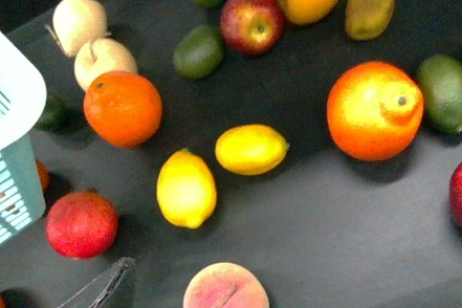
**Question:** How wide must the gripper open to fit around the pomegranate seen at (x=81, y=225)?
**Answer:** I'd say 7.6 centimetres.

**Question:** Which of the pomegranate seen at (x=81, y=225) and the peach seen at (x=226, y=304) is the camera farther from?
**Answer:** I think the pomegranate.

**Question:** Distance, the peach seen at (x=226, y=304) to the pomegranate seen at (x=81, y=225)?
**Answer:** I get 19.7 centimetres.

